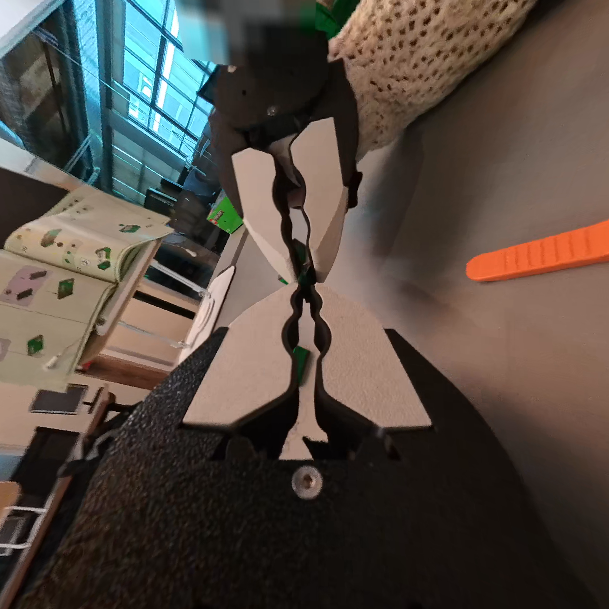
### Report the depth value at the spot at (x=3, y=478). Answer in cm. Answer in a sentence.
Looking through the camera, the spot at (x=3, y=478) is about 256.9 centimeters away.

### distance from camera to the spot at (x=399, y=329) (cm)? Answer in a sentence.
Relative to the camera, the spot at (x=399, y=329) sits at a depth of 16.3 centimeters.

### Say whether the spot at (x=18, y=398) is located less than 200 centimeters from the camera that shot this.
no

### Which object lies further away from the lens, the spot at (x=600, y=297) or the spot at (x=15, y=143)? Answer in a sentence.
Between the spot at (x=600, y=297) and the spot at (x=15, y=143), the one lying at greater depth is the spot at (x=15, y=143).

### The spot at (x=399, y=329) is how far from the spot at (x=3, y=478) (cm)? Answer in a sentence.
The distance separating the spot at (x=3, y=478) and the spot at (x=399, y=329) is roughly 427.7 centimeters.

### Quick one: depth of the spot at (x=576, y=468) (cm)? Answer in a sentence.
The camera sees the spot at (x=576, y=468) at a depth of 8.6 centimeters.

